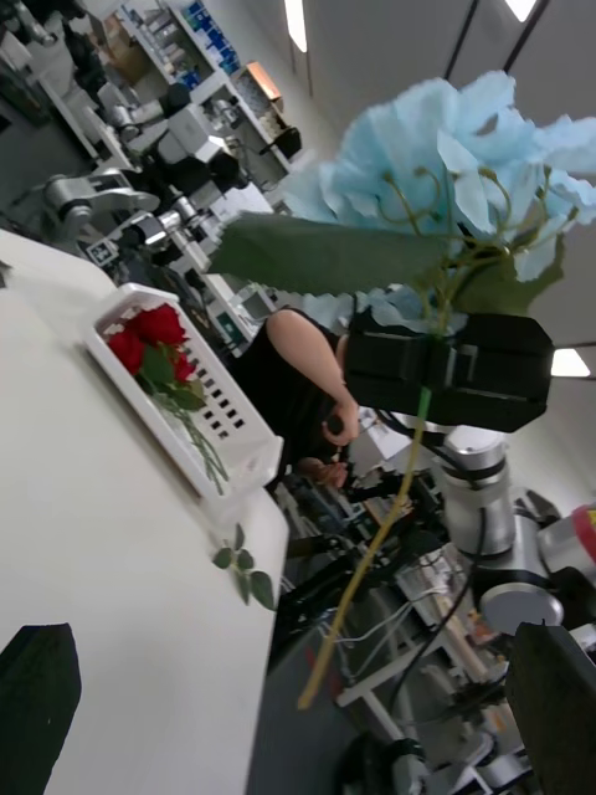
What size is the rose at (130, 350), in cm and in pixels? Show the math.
Real span ≈ 5.8 cm
Endpoints: (116, 334), (141, 363)
Span in pixels = √((141 − 116)² + (363 − 334)²) = 38 px
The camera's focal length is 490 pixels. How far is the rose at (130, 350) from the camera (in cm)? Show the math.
Depth = focal length × real span ÷ span in pixels = 490 × 5.8 ÷ 38 = 74.8 cm
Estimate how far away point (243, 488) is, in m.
0.750
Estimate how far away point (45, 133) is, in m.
4.883
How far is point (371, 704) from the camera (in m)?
2.626
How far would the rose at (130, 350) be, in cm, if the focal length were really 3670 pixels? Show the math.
Depth = focal length × real span ÷ span in pixels = 3670 × 5.8 ÷ 38 = 560.2 cm
